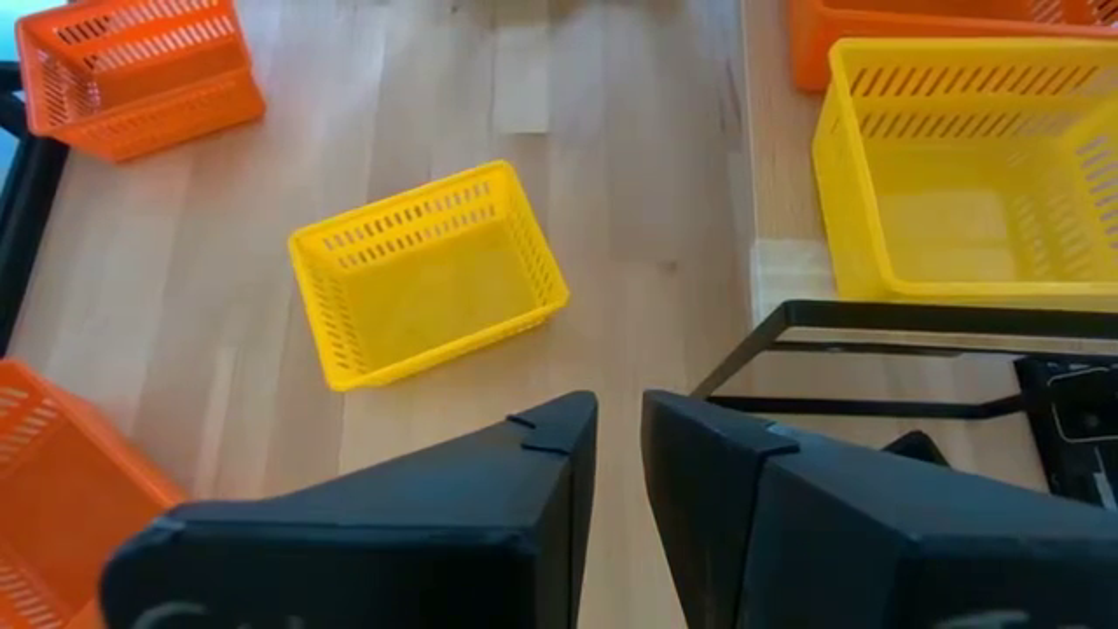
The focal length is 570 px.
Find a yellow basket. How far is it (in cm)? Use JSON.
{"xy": [428, 273], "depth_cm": 41.5}
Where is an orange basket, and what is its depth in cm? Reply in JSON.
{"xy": [137, 63], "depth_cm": 47.1}
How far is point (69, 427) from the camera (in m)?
0.370
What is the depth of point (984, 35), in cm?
26.4
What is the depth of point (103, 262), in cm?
41.4
